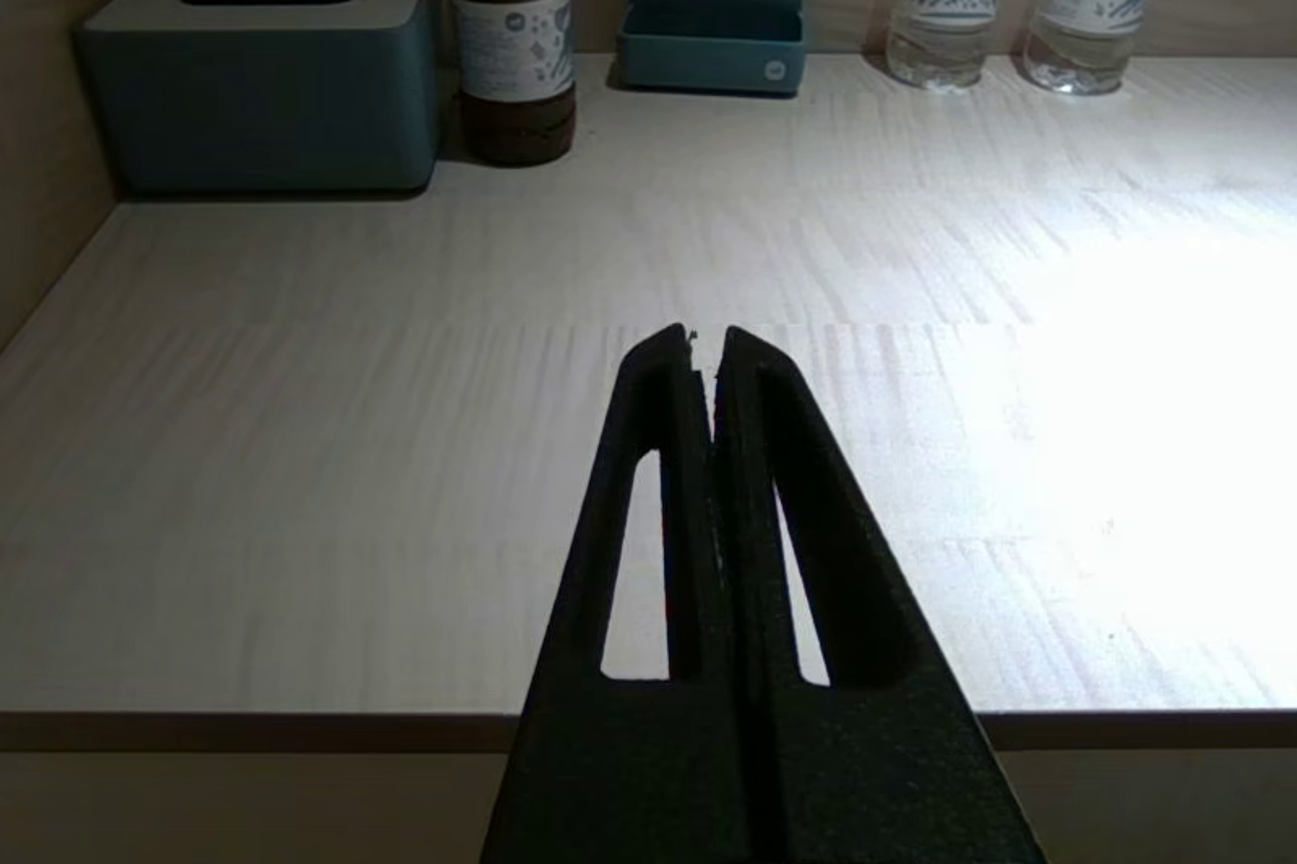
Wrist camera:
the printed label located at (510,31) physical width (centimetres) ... 5.8
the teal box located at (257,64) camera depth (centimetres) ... 50.9
